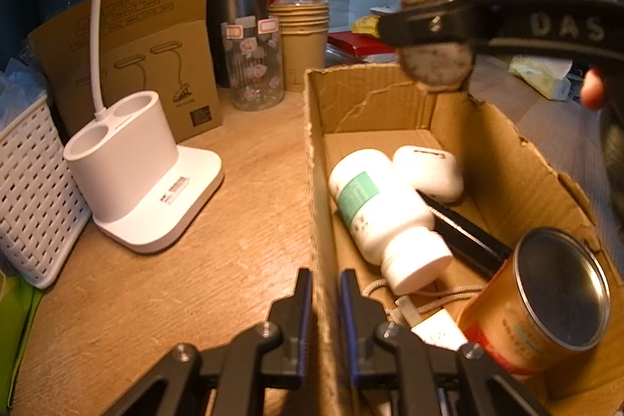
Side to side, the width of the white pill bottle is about 4.0 centimetres.
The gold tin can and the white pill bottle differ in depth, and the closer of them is the gold tin can.
